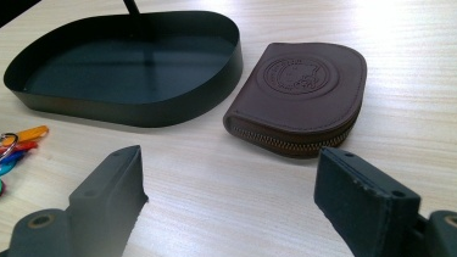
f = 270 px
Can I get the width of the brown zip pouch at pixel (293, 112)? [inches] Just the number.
3.3
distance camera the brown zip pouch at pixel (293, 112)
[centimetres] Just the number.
17.7
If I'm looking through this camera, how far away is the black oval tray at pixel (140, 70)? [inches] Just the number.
11.8
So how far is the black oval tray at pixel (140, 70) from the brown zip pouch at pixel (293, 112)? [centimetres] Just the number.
19.2
